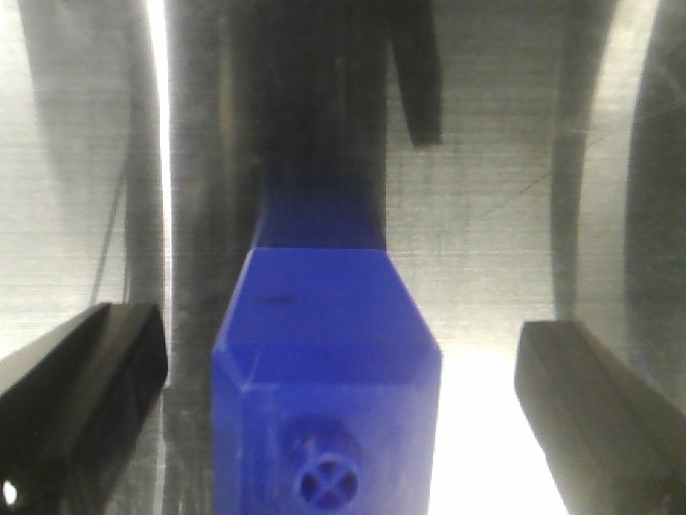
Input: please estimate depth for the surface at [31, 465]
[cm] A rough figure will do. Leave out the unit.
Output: 7
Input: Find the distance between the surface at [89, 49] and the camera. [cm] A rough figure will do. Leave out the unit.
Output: 14
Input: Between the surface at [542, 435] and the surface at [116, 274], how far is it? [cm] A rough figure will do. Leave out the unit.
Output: 12
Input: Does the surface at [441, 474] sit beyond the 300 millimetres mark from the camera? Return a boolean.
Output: False
